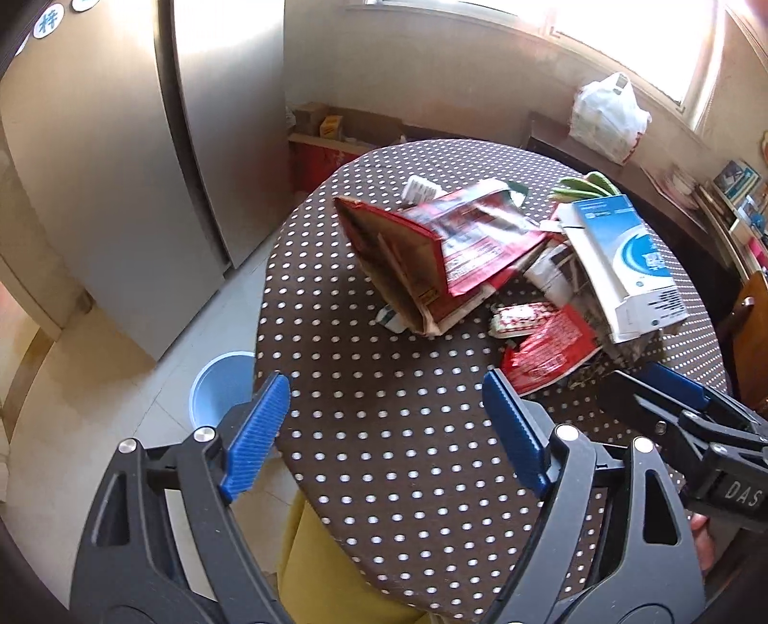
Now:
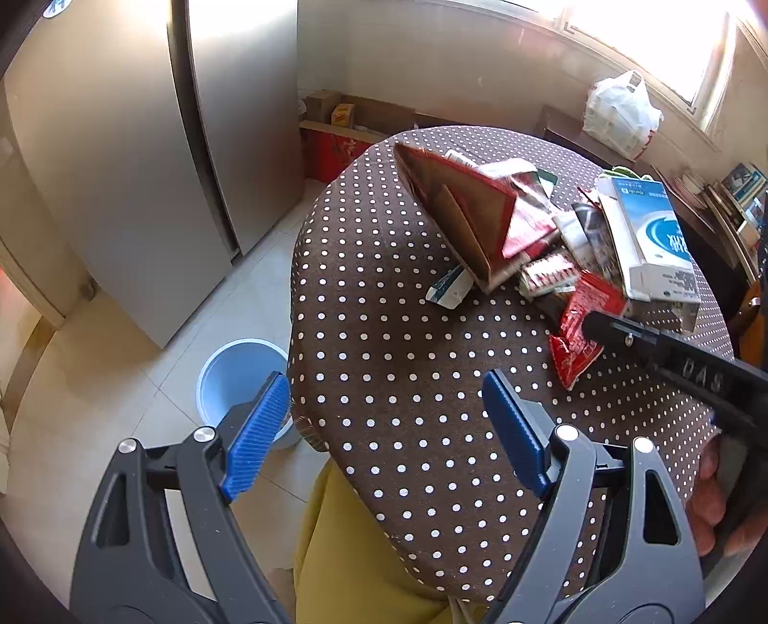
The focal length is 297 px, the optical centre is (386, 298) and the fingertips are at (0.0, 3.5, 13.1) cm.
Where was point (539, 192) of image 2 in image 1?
[513, 211]
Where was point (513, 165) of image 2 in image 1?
[481, 188]
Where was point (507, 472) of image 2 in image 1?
[474, 500]
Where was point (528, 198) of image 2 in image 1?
[497, 222]
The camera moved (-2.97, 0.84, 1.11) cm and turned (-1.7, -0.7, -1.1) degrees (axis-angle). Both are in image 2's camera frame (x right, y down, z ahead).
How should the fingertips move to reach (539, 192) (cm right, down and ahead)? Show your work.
Same point in image 1: (513, 211)
Lens distortion: too large to triangulate
Depth by eye ≈ 25.0 cm
Right of the camera ≈ 15.1 cm
Down from the camera ≈ -10.5 cm
Offset = (right, down, depth) − fingertips = (15.1, -10.5, 25.0) − (0.0, 3.5, 13.1) = (15.1, -14.0, 11.9) cm
If I closed now, would that point be between the fingertips? no
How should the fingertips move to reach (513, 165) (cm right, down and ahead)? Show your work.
Same point in image 1: (481, 188)
Lens distortion: too large to triangulate
Depth by eye ≈ 25.0 cm
Right of the camera ≈ 12.4 cm
Down from the camera ≈ -13.0 cm
Offset = (right, down, depth) − fingertips = (12.4, -13.0, 25.0) − (0.0, 3.5, 13.1) = (12.4, -16.5, 11.9) cm
If I closed now, would that point be between the fingertips? no
